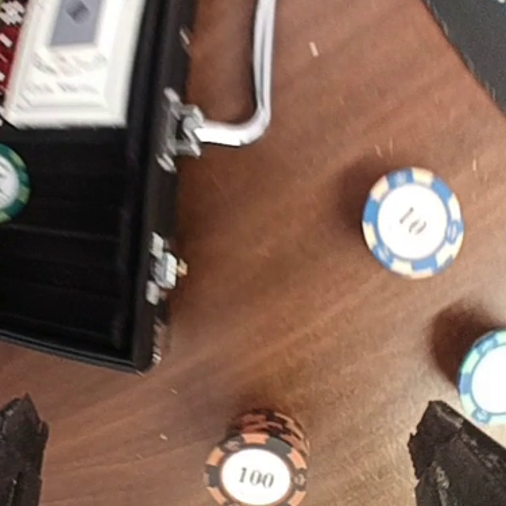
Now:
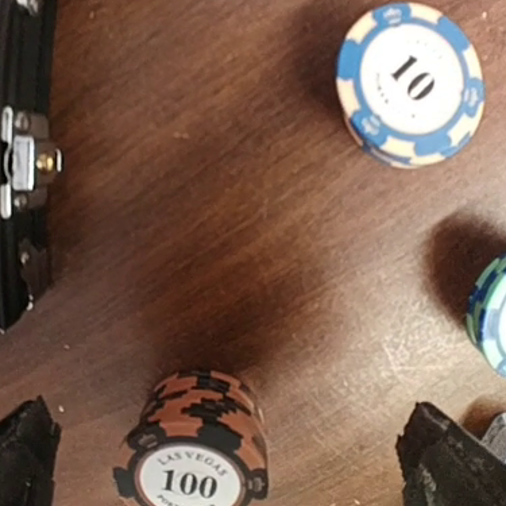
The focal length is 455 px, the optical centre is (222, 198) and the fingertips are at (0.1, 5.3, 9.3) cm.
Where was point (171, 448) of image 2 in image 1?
[246, 451]
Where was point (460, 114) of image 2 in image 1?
[444, 243]
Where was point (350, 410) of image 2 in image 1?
[371, 446]
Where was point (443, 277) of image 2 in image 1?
[439, 352]
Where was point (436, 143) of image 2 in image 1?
[427, 264]
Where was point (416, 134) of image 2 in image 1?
[413, 258]
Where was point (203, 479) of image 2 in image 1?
[265, 475]
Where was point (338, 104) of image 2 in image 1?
[363, 238]
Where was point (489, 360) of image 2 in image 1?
[465, 409]
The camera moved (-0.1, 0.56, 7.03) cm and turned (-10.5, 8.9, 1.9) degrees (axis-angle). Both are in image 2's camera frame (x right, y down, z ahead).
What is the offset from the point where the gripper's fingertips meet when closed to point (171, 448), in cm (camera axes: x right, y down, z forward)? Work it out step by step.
In image 1: (246, 451)
Lens distortion: too large to triangulate
Depth ≈ 9.8 cm
Right of the camera ≈ -1.2 cm
Down from the camera ≈ 6.0 cm
From the fingertips = (right, down, depth) - fingertips = (-1.2, 6.0, 9.8) - (0.1, 5.3, 9.3) = (-1.3, 0.7, 0.5) cm
Between the fingers? yes
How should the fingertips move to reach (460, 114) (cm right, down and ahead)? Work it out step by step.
In image 1: (444, 243)
Lens distortion: noticeable, but triangulation still works here
Without the rotation = (444, 243) rotated by (10.5, -8.9, -1.9) degrees = (362, 153)
Shift in x = 362 - 460 = -98 px
Pixels from centre = 362 - 222 = 140 px
Depth = (focal length · move right - pixels from centre · move ahead) / shift = (455 · (-0.1) - 140 · 7.03) / (-98) = (-45.5 - 984.2) / (-98) = -1029.7 / (-98) = 10.5 cm
Right of the camera ≈ 6.1 cm
Down from the camera ≈ -2.2 cm
From the fingertips = (right, down, depth) - fingertips = (6.1, -2.2, 10.5) - (0.1, 5.3, 9.3) = (6.0, -7.5, 1.2) cm
Between the fingers? no
